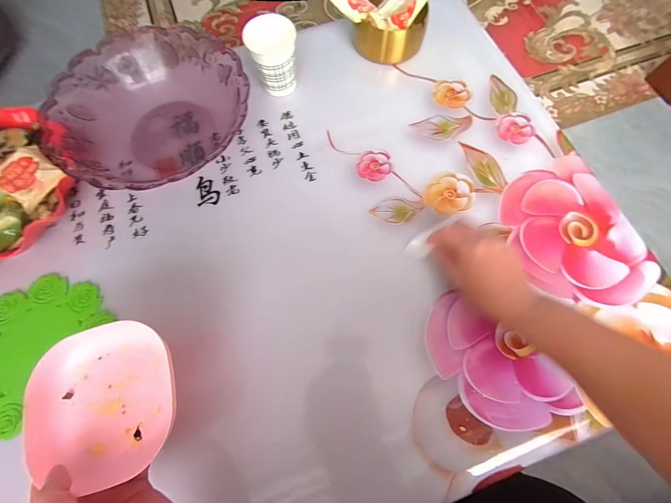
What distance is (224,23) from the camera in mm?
1100

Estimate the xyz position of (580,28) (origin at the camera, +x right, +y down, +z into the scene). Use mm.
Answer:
(936, -854, 1114)

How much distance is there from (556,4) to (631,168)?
0.706 m

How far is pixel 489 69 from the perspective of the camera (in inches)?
18.67

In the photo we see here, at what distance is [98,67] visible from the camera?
1.353 feet

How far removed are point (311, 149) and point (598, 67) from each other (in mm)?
1276

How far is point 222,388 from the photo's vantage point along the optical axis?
13.53 inches

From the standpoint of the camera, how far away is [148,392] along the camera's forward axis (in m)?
0.263

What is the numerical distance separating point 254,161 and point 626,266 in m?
0.520

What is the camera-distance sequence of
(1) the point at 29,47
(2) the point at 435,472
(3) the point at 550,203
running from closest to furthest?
1. (2) the point at 435,472
2. (3) the point at 550,203
3. (1) the point at 29,47

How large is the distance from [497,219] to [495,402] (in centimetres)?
22.9

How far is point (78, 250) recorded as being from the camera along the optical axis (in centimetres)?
38.9

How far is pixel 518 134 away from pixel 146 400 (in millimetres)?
571

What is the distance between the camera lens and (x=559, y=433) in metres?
0.320

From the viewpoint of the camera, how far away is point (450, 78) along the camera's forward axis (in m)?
0.468

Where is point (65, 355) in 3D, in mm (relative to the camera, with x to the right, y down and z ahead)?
(-240, 93, 259)

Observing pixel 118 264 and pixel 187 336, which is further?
pixel 118 264

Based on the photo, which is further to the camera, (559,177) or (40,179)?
(559,177)

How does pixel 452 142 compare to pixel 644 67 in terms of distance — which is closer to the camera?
pixel 452 142

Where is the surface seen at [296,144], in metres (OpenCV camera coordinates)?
(-0.058, -0.160, 0.433)

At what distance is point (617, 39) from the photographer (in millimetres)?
1094

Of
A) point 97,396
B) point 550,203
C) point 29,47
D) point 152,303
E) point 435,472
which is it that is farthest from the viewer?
point 29,47

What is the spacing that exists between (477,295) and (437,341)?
77mm
